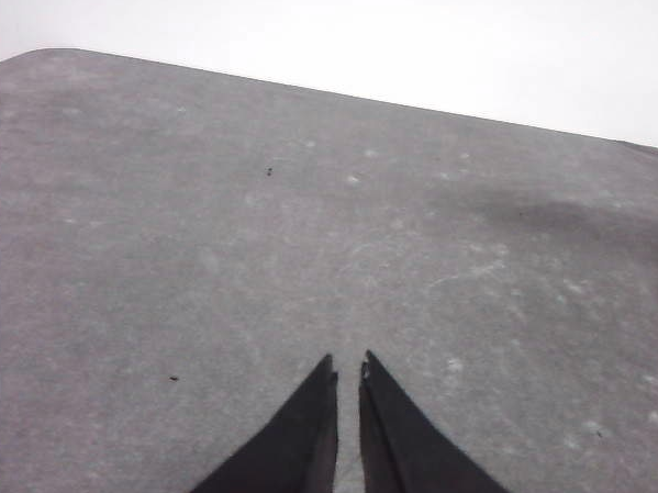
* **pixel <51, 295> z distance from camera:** 11.4 inches
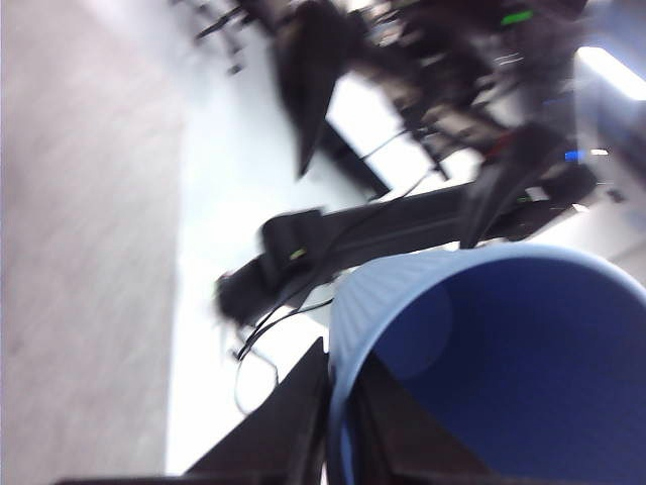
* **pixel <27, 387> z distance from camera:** 12.1 inches
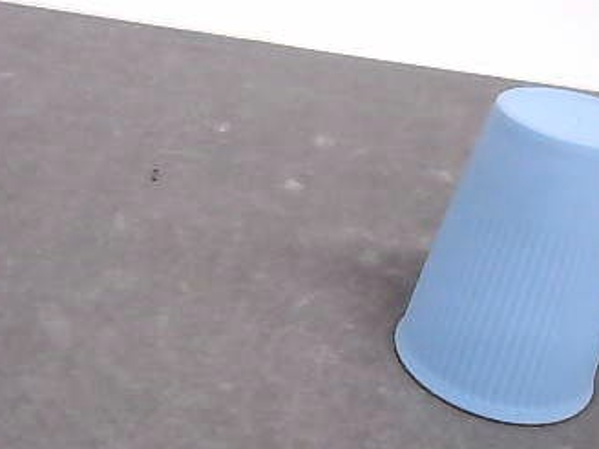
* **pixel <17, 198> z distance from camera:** 16.4 inches
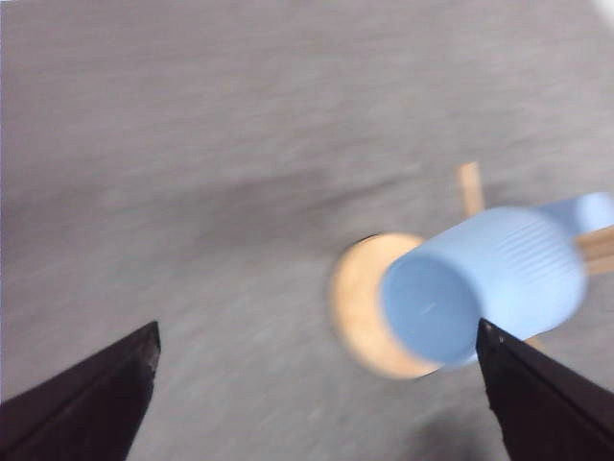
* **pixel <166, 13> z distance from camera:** 19.3 inches
